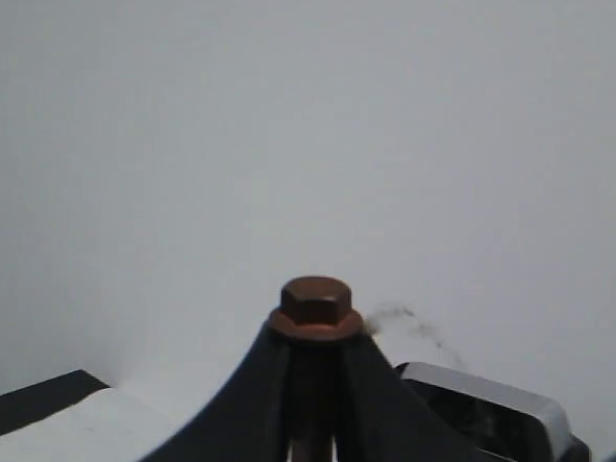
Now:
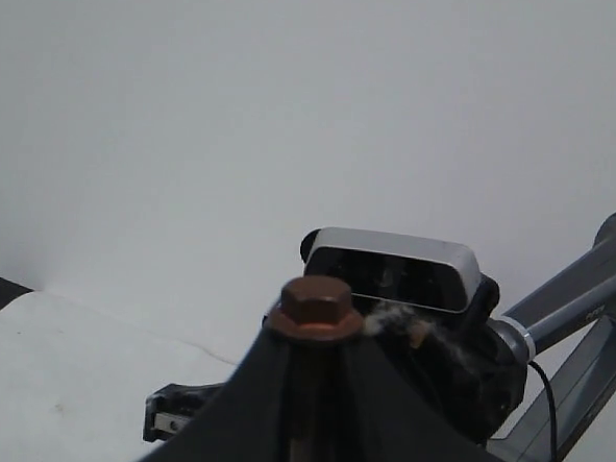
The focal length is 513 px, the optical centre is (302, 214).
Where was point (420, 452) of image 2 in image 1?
on the gripper
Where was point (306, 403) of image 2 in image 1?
on the gripper
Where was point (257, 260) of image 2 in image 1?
hidden
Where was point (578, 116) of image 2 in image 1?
out of view
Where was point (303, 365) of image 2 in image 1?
on the gripper
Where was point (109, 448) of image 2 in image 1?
out of view
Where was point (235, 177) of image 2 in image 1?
hidden
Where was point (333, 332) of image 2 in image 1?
on the gripper
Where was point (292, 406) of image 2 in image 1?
on the gripper
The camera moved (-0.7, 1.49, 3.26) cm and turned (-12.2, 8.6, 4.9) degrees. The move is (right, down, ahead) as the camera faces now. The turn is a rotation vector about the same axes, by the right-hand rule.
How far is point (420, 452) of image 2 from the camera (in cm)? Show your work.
In image 1: it moves with the camera, so can't triangulate
Depth ≈ 6.8 cm
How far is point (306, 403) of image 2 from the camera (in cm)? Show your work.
In image 1: it moves with the camera, so can't triangulate
Depth ≈ 10.0 cm
